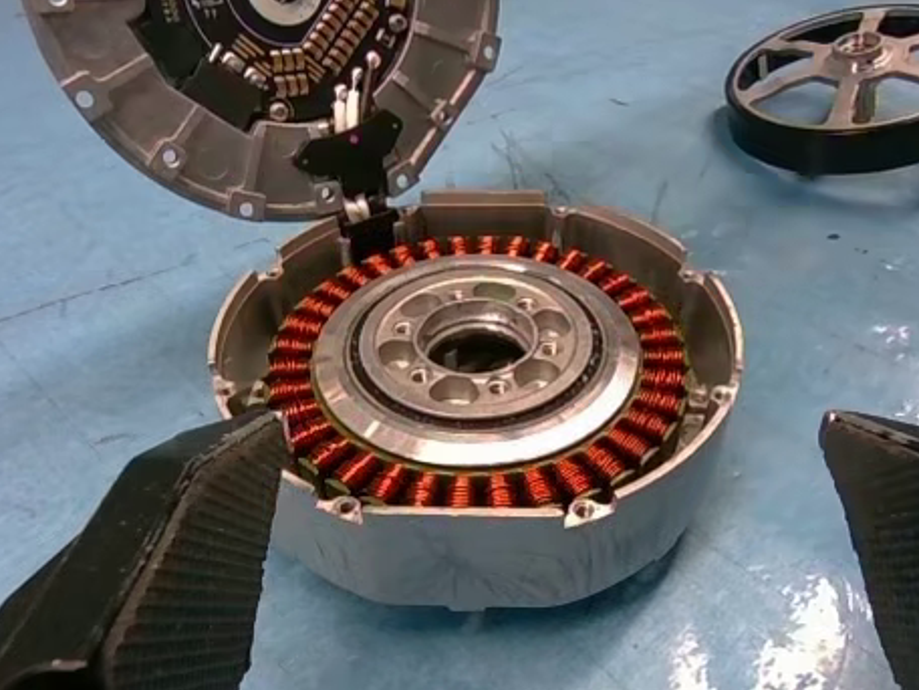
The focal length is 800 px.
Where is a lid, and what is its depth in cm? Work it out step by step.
Location: (226, 25)
Endpoints: (41, 51), (498, 51)
Span in pixels = 498 - 41 = 457 px
Physical span: about 9.3 cm
Distance from the camera = focal length * physical span / span in pixels = 800 * 9.3 / 457 = 16.3 cm
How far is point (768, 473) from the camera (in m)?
0.166
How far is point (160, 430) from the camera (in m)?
0.174
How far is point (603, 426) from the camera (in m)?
0.138
